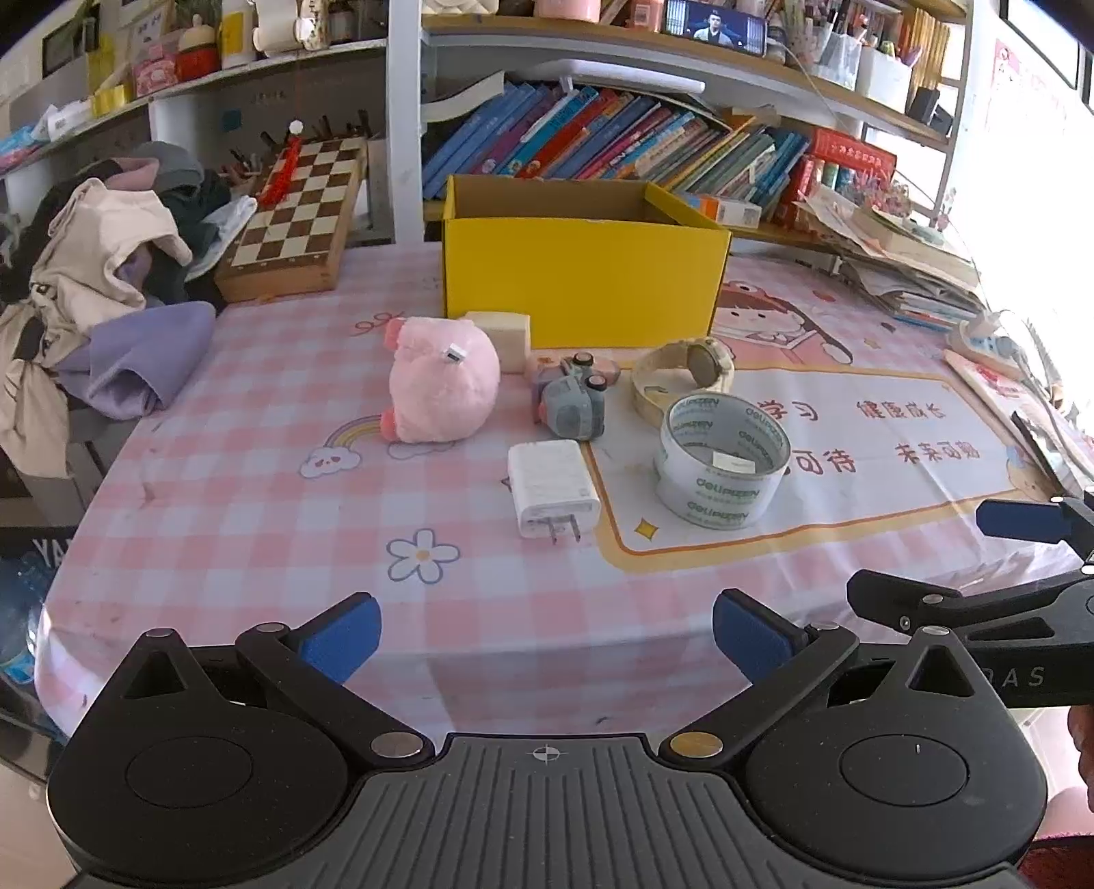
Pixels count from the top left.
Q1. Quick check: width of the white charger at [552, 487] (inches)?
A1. 1.7

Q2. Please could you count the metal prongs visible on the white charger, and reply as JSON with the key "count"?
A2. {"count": 2}

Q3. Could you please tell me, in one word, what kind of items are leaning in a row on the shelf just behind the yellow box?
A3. Books

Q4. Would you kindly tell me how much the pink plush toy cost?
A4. Sorry, the photo can't show that.

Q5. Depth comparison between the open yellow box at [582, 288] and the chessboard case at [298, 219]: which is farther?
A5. chessboard case

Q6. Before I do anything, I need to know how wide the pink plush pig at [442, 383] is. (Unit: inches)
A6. 2.8

